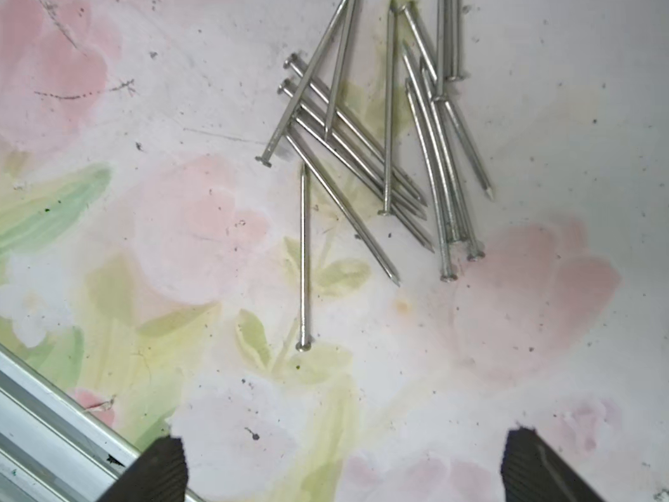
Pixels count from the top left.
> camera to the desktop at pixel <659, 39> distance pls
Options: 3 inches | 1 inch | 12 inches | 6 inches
6 inches
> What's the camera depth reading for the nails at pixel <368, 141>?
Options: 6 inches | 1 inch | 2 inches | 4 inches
6 inches
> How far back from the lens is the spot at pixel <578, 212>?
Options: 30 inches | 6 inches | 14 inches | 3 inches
6 inches
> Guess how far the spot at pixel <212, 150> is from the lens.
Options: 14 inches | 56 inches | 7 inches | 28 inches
7 inches
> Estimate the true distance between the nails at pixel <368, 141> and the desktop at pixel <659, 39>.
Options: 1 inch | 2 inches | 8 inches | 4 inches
4 inches
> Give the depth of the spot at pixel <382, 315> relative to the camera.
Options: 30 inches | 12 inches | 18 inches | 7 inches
7 inches
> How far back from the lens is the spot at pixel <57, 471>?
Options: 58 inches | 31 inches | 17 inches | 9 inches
9 inches
